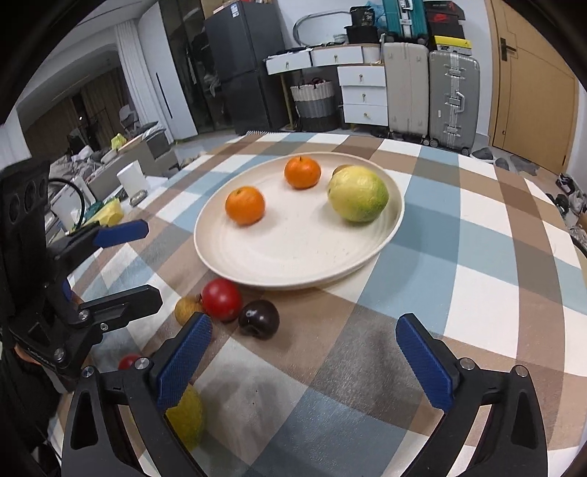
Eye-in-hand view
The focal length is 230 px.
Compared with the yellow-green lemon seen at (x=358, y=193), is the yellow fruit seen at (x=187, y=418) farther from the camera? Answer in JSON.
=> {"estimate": false}
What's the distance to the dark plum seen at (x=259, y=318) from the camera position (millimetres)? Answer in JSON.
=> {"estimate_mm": 147}
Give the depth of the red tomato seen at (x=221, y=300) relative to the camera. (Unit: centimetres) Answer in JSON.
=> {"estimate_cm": 15.5}
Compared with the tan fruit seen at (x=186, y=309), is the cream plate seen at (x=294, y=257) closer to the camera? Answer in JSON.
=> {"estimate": false}
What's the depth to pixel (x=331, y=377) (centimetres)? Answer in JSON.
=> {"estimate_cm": 13.1}
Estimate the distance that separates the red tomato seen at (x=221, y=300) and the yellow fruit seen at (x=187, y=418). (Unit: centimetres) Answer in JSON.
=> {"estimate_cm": 8.9}
